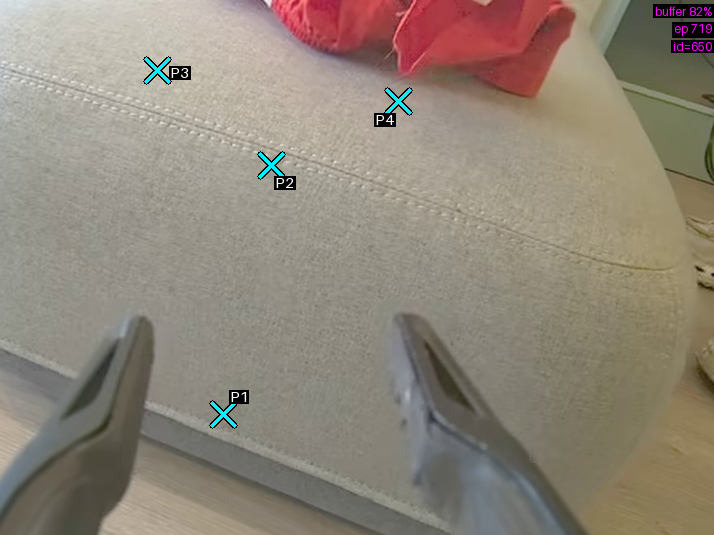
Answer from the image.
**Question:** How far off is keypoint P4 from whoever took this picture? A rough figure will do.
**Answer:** Approximately 0.38 metres

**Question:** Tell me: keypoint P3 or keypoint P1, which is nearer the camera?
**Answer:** Keypoint P3

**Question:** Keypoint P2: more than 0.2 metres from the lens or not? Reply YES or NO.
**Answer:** YES

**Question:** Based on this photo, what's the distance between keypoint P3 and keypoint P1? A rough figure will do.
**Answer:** Approximately 0.24 metres

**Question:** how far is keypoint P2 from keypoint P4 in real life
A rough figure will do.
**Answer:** Approximately 0.10 metres

